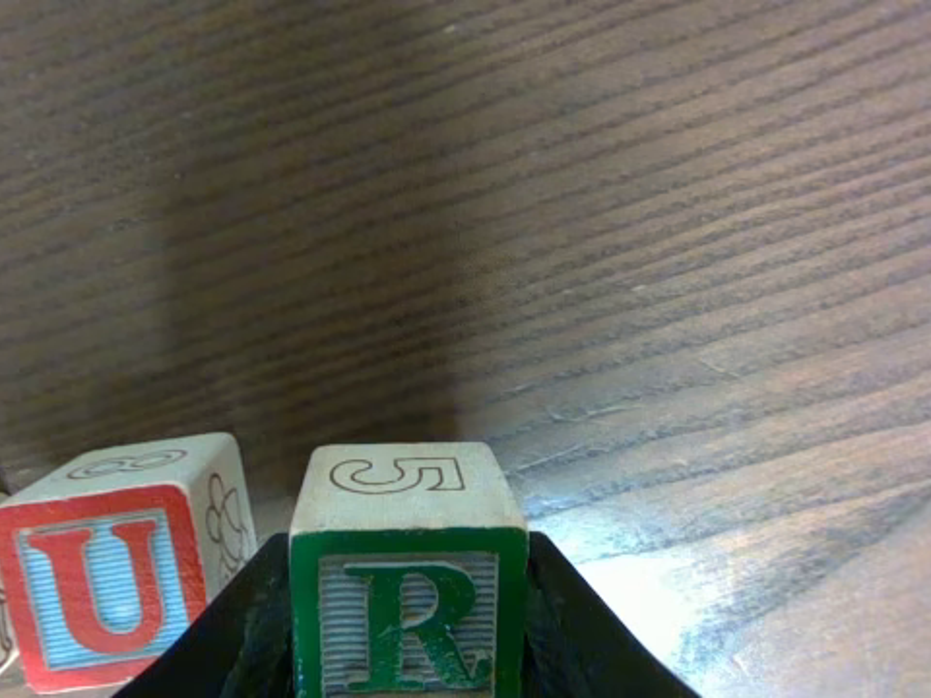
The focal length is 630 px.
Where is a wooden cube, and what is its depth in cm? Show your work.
Pixel: (412, 539)
Endpoints: (291, 571), (524, 571)
Size in pixels = 524 - 291 = 233 px
Physical size: about 2.8 cm
Distance from the camera = focal length * physical size / size in pixels = 630 * 2.8 / 233 = 7.6 cm
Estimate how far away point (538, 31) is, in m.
0.112
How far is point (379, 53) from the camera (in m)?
0.112
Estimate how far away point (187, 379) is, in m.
0.118
